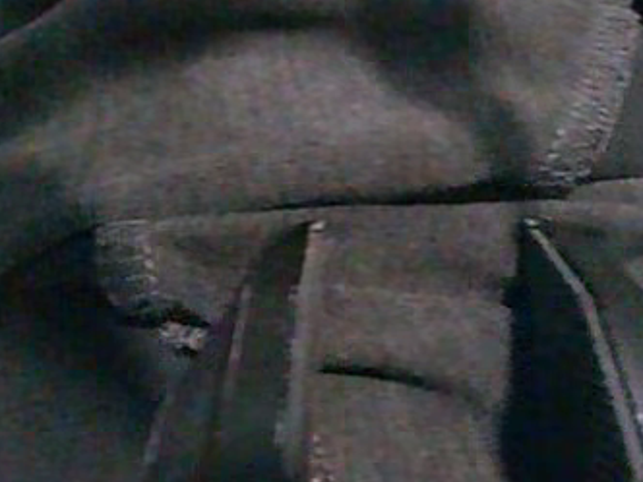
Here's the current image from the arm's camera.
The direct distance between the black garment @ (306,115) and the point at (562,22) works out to 44mm.
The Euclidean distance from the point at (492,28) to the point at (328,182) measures 35mm.
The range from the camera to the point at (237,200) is 110mm.
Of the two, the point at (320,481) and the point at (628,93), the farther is the point at (628,93).
